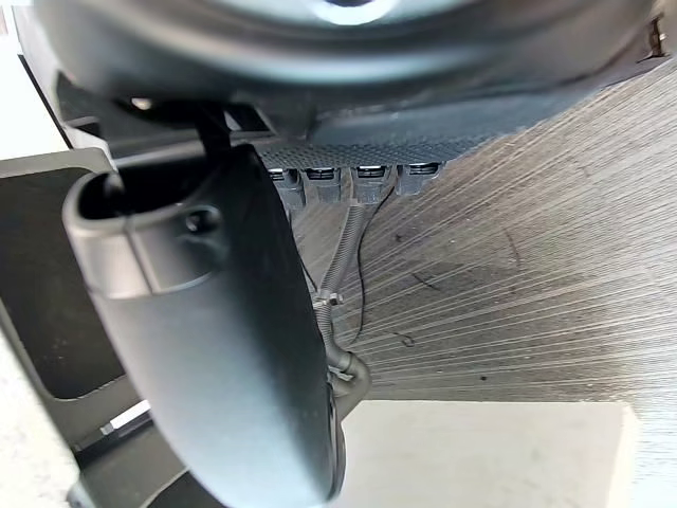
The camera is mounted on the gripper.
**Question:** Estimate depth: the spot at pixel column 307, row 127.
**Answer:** 6.3 centimeters.

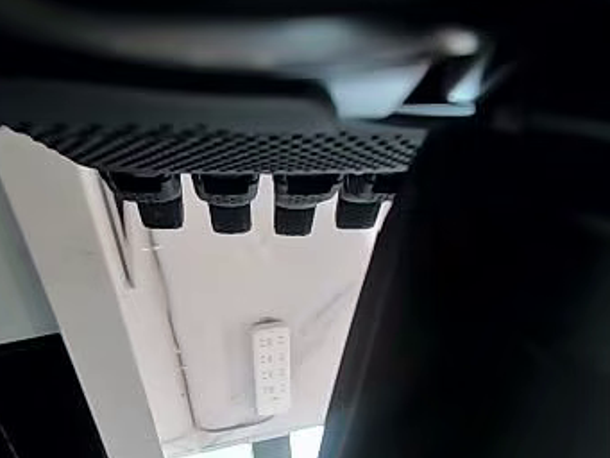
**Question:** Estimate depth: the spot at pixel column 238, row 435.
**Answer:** 113.1 centimeters.

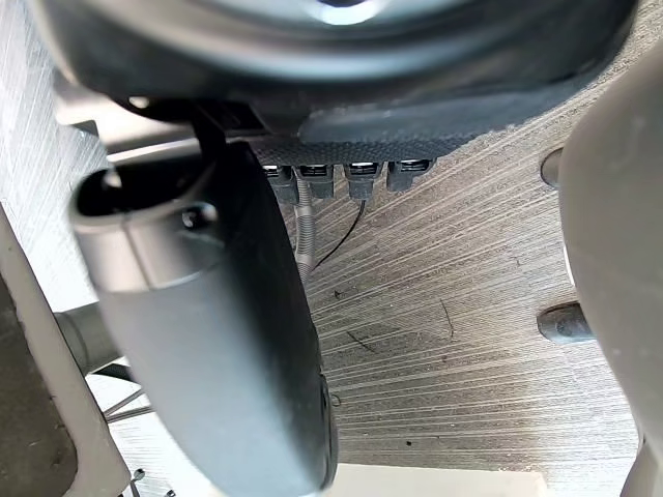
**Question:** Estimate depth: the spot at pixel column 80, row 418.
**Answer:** 23.3 centimeters.

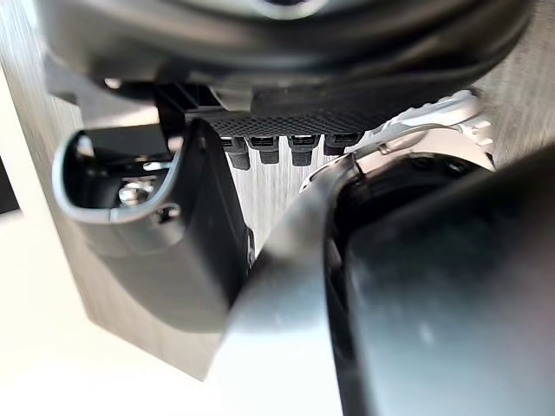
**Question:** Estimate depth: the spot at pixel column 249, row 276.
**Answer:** 8.1 centimeters.

